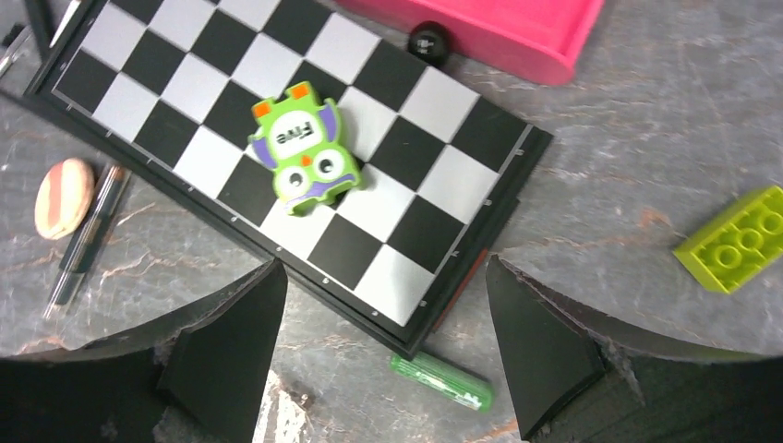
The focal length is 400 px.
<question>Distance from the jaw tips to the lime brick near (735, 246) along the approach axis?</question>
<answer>~5.8 cm.</answer>
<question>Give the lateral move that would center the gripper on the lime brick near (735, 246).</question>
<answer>Right by 21.0 cm.</answer>
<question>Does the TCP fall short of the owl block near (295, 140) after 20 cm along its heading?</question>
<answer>No.</answer>
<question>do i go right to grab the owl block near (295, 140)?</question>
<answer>No.</answer>
